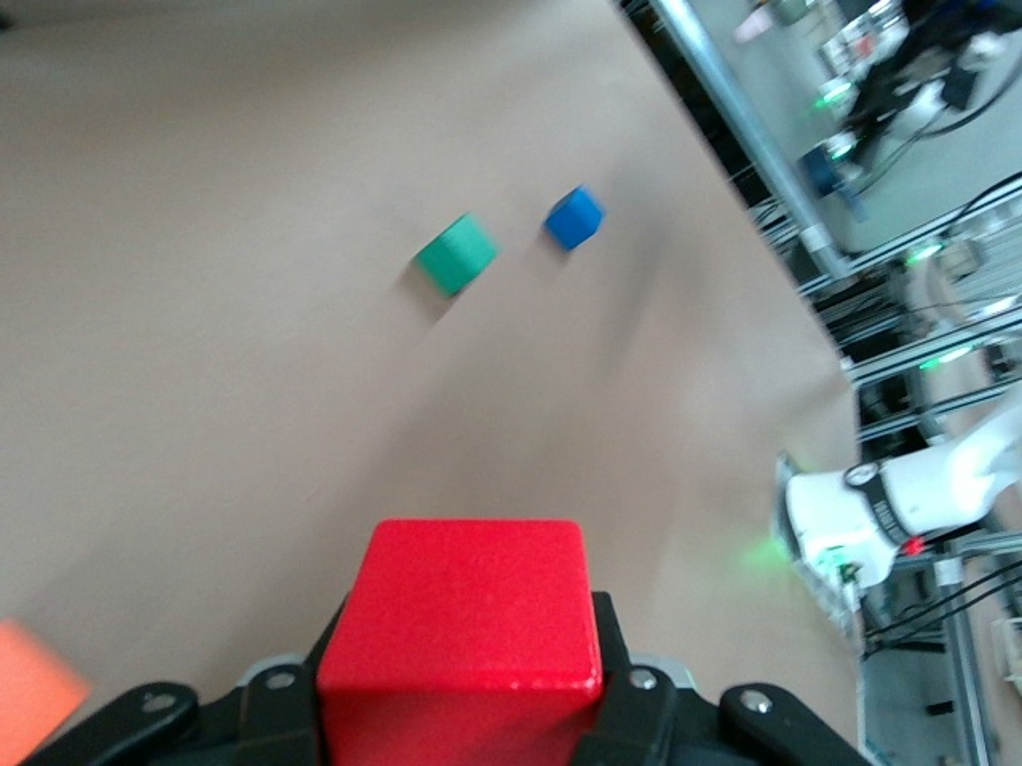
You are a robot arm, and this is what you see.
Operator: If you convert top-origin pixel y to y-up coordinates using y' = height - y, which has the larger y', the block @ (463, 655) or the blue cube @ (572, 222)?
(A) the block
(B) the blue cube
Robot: (B)
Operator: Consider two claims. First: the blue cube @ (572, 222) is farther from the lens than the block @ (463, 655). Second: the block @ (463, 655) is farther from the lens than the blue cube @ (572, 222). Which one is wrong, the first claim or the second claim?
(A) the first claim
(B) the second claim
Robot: (B)
